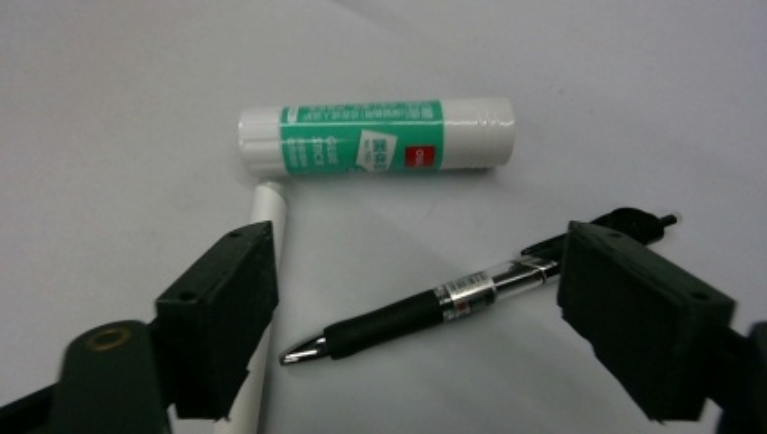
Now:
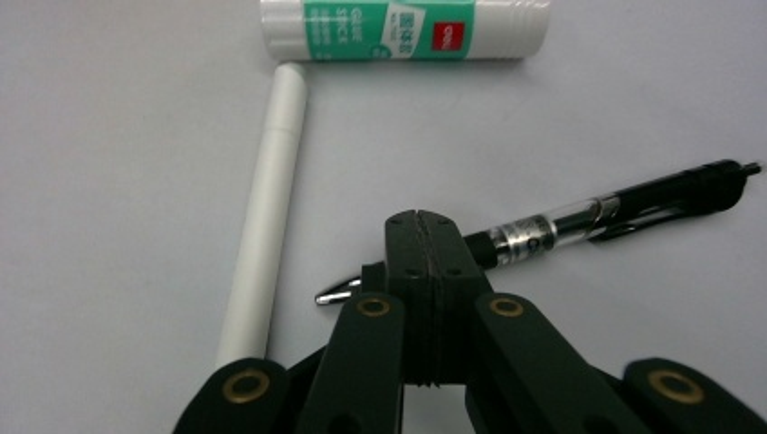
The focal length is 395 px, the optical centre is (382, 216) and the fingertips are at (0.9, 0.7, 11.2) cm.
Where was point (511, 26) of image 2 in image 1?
[479, 145]
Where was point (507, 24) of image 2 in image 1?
[475, 144]
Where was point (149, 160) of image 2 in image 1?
[133, 280]
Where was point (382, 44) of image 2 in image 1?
[357, 164]
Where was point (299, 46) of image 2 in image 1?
[277, 168]
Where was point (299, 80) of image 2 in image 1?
[279, 200]
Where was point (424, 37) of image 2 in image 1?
[397, 157]
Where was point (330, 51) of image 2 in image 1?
[308, 170]
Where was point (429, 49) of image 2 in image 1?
[403, 166]
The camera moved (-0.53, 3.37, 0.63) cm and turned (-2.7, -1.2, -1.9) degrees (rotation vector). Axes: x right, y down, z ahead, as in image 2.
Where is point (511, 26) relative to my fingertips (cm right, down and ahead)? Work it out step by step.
Match in image 1: (479, 145)
Lens distortion: small
Without the rotation = (479, 145) rotated by (2.7, 1.2, 1.9) degrees = (491, 129)
Shift in y = 129 - 26 = 103 px
Pixels from centre = 129 - 216 = -87 px
Depth = (focal length × move down - pixels from centre × move ahead) / shift = (395 × 3.37 - (-87) × 0.63) / 103 = (1331.15 - (-54.81)) / 103 = 1385.96 / 103 = 13.5 cm
Right of the camera = (x - centre x) × depth / focal length = (511 - 382) × 13.5 / 395 = 4.4 cm
Down from the camera = (y - centre y) × depth / focal length = (26 - 216) × 13.5 / 395 = -6.5 cm
Offset = (right, down, depth) - fingertips = (4.4, -6.5, 13.5) - (0.9, 0.7, 11.2) = (3.5, -7.2, 2.3) cm
Would the fingertips close on that exact spot? no
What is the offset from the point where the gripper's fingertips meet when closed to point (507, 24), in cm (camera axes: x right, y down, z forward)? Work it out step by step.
Match in image 1: (475, 144)
Lens distortion: small
Without the rotation = (475, 144) rotated by (2.7, 1.2, 1.9) degrees = (487, 127)
Shift in y = 127 - 24 = 103 px
Pixels from centre = 127 - 216 = -89 px
Depth = (focal length × move down - pixels from centre × move ahead) / shift = (395 × 3.37 - (-89) × 0.63) / 103 = (1331.15 - (-56.07)) / 103 = 1387.22 / 103 = 13.5 cm
Right of the camera = (x - centre x) × depth / focal length = (507 - 382) × 13.5 / 395 = 4.3 cm
Down from the camera = (y - centre y) × depth / focal length = (24 - 216) × 13.5 / 395 = -6.6 cm
Offset = (right, down, depth) - fingertips = (4.3, -6.6, 13.5) - (0.9, 0.7, 11.2) = (3.4, -7.3, 2.3) cm
Would the fingertips close on that exact spot? no
